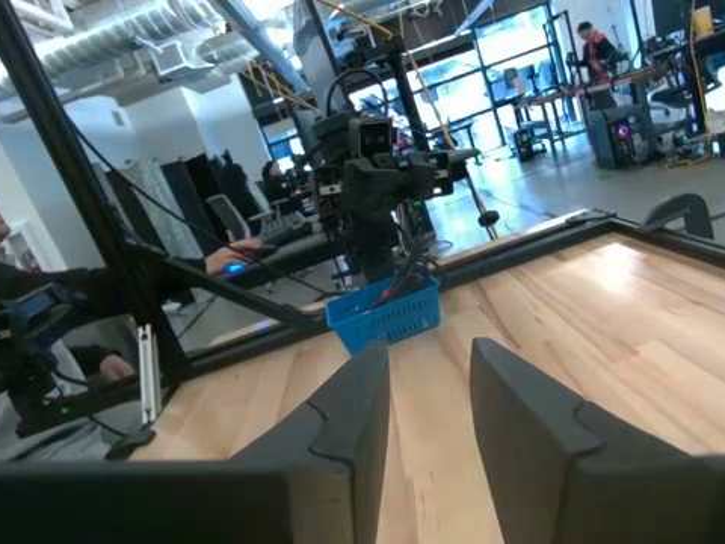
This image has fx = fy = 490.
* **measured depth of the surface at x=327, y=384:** 8.0 cm
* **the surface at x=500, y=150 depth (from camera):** 507.3 cm
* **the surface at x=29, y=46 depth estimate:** 67.5 cm
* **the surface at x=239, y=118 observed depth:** 528.8 cm
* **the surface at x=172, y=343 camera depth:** 78.1 cm
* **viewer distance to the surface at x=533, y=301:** 61.1 cm
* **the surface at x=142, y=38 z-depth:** 423.7 cm
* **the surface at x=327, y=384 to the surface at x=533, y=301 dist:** 57.6 cm
